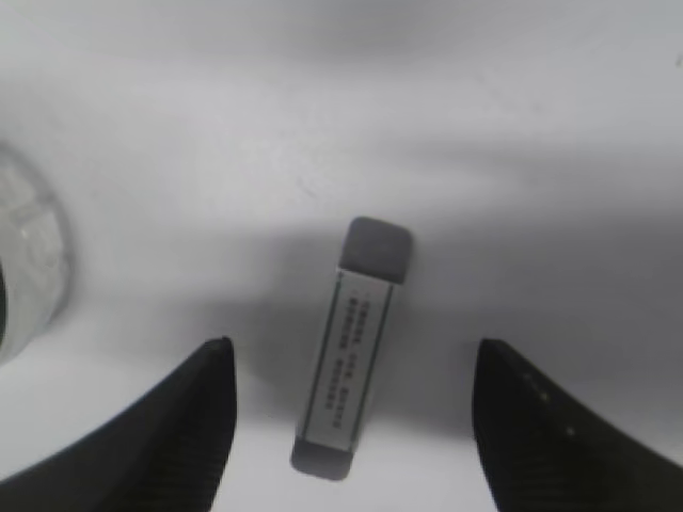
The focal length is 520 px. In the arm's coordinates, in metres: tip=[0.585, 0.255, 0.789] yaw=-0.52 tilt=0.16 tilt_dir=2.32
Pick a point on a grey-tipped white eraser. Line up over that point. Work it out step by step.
Grey-tipped white eraser: pixel (352, 357)
Where the gripper would land: (355, 381)
Gap right in the picture: about 0.000 m
Gap up in the picture: about 0.007 m
Picture right, in the arm's axes = (cos(yaw), sin(yaw)) = (cos(-0.52), sin(-0.52)) = (0.868, -0.497)
Picture up, in the arm's axes = (-sin(yaw), cos(yaw)) = (0.497, 0.868)
Move = gap right * picture right + gap up * picture up = 0.000 * (0.868, -0.497) + 0.007 * (0.497, 0.868) = (0.003, 0.006) m
New position = tip + move = (0.585, 0.255) + (0.003, 0.006) = (0.588, 0.261) m
Length of the move = sqrt(0.003^2 + 0.006^2) = 0.007 m
Lined up to begin with (within 0.02 m)? 0.007 < 0.02, so yes
